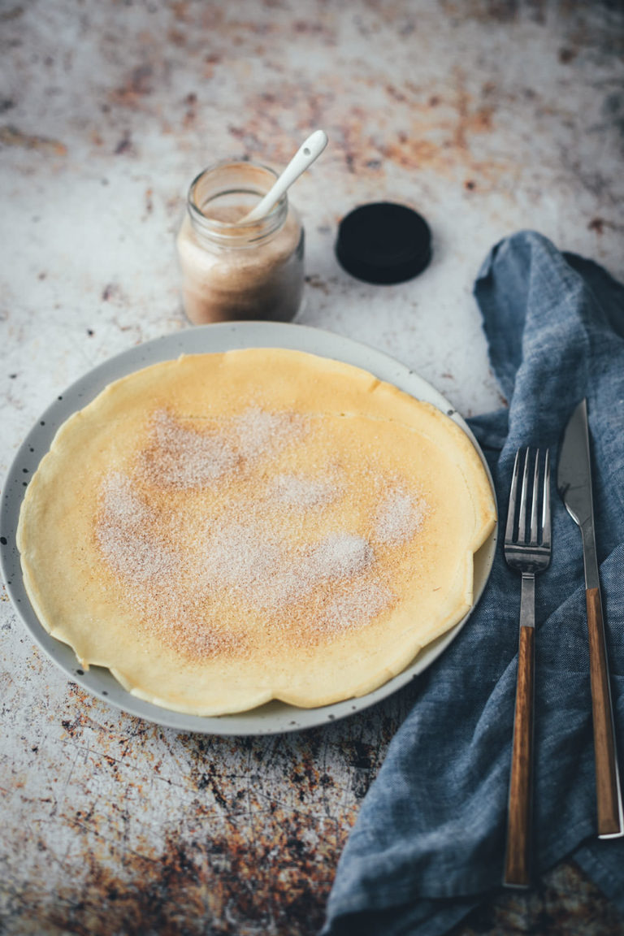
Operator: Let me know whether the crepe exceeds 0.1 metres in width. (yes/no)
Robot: yes
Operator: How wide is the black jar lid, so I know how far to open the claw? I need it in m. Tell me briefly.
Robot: 0.06 metres or so.
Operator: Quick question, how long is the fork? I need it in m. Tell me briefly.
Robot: 0.21 metres.
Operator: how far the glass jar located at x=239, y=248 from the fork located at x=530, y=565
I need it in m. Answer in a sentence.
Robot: The distance is about 0.23 metres.
